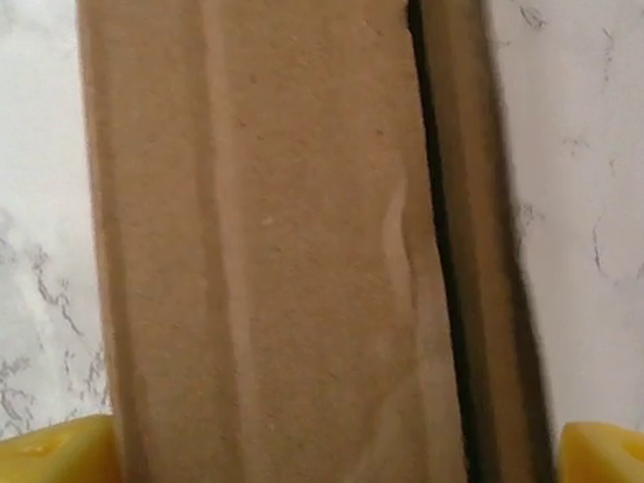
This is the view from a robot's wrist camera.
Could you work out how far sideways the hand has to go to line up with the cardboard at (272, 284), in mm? Left by 10 mm
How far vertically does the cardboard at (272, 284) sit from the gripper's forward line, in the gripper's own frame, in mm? Up by 24 mm
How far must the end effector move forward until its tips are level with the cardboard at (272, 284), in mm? Roughly 5 mm
